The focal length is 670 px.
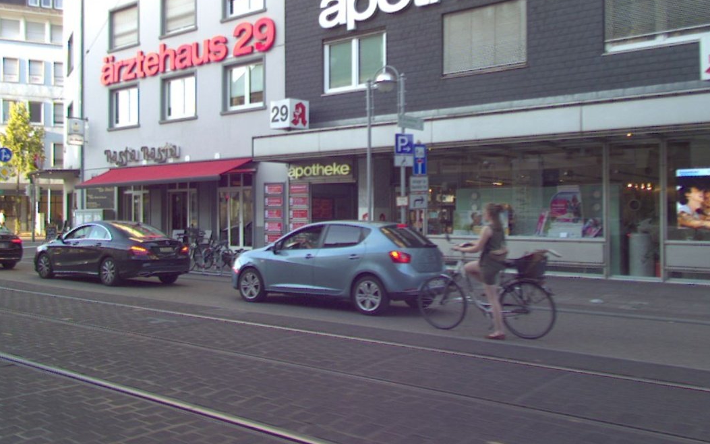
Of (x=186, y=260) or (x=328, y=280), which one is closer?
(x=328, y=280)

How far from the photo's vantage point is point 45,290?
41.4 feet

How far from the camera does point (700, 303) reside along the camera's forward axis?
12.2 metres

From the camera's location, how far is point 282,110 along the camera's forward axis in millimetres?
19277

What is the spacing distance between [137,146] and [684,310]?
771 inches

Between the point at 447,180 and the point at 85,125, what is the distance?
16.0 meters

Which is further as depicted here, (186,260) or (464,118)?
(464,118)

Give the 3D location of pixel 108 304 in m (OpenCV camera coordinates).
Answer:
(-3.99, 1.30, 10.55)

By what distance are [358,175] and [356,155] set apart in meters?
2.03

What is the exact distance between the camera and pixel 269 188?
21.1m

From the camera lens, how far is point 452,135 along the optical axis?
51.3ft

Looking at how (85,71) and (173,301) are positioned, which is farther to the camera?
(85,71)

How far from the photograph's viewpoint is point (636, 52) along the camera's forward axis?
584 inches

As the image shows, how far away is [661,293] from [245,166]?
41.1 ft

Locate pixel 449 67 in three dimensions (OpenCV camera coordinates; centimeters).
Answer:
(237, -386, 1745)

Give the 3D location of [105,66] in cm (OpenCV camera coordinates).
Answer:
(-1007, -609, 2613)

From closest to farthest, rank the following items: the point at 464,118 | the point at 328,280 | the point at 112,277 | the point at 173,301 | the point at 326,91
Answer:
the point at 328,280 < the point at 173,301 < the point at 112,277 < the point at 464,118 < the point at 326,91

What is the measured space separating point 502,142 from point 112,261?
8.78 m

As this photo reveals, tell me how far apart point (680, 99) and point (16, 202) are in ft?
171

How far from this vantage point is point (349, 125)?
19099 millimetres

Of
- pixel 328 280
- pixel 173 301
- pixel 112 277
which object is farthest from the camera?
pixel 112 277

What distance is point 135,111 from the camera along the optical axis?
25517 millimetres

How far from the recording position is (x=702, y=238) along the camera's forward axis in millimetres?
14395
